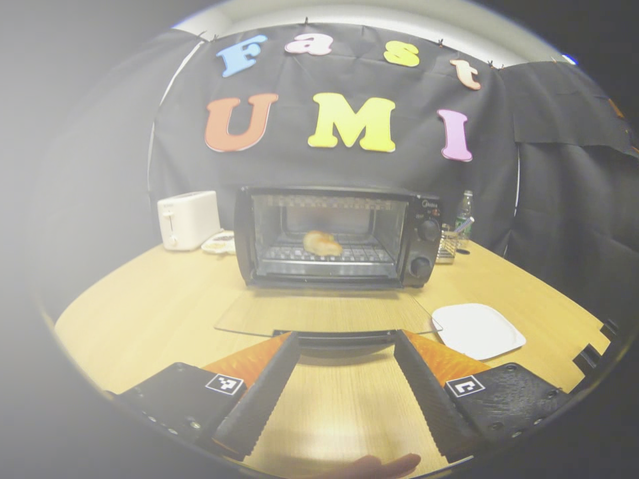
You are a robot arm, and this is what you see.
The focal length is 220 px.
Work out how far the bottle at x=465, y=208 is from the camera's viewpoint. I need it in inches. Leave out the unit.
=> 22.3
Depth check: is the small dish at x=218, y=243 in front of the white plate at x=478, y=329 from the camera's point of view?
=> No.
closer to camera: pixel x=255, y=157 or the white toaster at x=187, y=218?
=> white toaster at x=187, y=218
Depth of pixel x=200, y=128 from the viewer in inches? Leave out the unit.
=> 27.3
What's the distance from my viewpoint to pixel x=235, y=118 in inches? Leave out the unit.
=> 27.3
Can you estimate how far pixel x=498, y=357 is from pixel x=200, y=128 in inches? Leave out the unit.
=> 46.6
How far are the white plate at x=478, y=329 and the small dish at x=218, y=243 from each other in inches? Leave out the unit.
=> 24.8
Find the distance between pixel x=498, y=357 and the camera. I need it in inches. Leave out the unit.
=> 6.4
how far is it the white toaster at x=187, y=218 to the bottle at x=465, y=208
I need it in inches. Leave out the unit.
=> 33.1
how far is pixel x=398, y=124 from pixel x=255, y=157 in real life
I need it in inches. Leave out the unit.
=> 23.1
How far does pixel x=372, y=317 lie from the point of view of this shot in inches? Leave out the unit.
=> 11.8
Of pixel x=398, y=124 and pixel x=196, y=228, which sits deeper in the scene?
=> pixel x=398, y=124
